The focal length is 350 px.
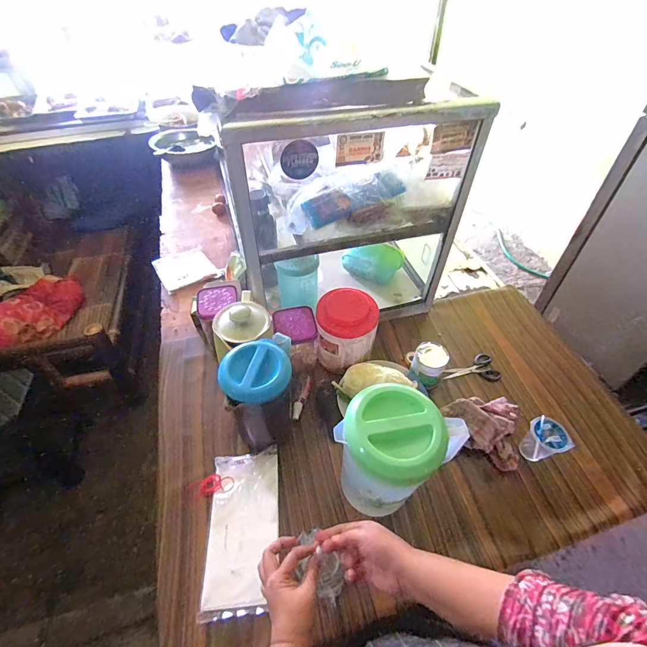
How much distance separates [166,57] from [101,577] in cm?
280.0

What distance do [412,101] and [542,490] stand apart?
783 mm

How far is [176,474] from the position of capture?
71.6cm

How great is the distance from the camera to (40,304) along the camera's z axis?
1628 mm

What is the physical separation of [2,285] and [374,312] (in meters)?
1.881

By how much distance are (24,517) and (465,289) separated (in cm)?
180.4

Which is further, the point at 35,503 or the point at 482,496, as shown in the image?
the point at 35,503

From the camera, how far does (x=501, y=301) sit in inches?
41.85

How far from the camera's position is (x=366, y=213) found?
0.763 metres

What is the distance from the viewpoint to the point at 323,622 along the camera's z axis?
56.5cm

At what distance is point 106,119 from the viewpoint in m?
1.969

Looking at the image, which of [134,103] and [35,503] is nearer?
[35,503]

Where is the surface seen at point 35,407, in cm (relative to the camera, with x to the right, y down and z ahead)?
(-115.2, 33.4, 141.7)

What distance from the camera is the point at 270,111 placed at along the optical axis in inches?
22.93

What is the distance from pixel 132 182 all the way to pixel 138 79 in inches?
23.58

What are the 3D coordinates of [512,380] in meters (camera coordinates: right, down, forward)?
(0.475, 0.143, 0.891)

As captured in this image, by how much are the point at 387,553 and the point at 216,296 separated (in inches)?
25.17

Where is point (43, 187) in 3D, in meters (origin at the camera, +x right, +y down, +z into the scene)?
(-1.633, -0.795, 2.063)

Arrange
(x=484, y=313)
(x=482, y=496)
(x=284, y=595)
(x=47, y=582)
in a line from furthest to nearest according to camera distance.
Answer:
(x=47, y=582) → (x=484, y=313) → (x=482, y=496) → (x=284, y=595)

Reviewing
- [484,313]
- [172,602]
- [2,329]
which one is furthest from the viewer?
[2,329]

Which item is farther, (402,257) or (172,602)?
(402,257)

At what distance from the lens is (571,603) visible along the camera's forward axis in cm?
33.9

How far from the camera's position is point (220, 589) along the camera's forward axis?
1.920ft
